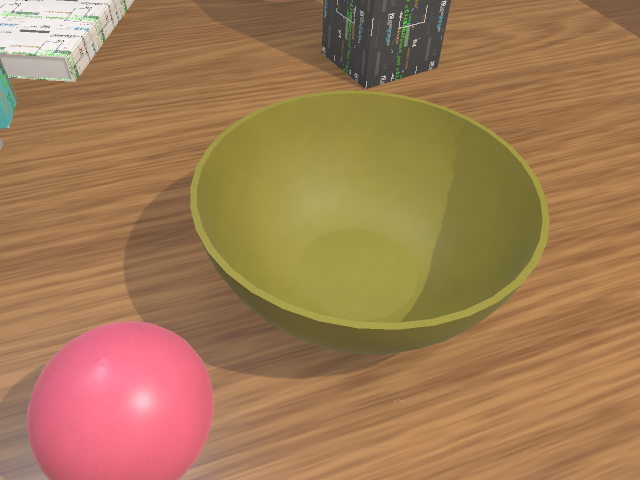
Which one is closer to the lens, the ball at (121, 406) or the bowl at (368, 219), in this image?
=> the ball
Find the real distance, not the image one, between the ball at (121, 406) and the surface at (98, 413). [millimetres]
=> around 7 mm
How much is the distance from the bowl at (368, 219) to the surface at (343, 210), in millimetres?
=> around 16 mm
What's the straight distance from the surface at (287, 247) over to the surface at (614, 163), in millimetres?
=> around 245 mm
Please report the distance between the lens and the surface at (614, 163). [millimetres]
=> around 381 mm
